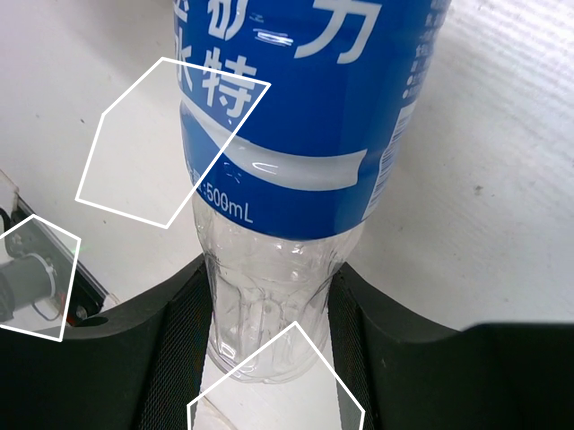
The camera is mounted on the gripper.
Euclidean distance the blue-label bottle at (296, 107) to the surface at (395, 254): 7.5 inches
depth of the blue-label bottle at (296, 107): 3.0 inches
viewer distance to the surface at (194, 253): 13.4 inches
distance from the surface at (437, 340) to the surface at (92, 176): 16.7 inches
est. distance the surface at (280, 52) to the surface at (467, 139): 6.9 inches
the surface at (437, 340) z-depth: 1.7 inches
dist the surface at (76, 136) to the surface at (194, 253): 7.7 inches
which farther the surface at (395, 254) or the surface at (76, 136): the surface at (76, 136)
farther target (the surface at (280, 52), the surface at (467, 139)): the surface at (467, 139)
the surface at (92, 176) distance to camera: 15.3 inches
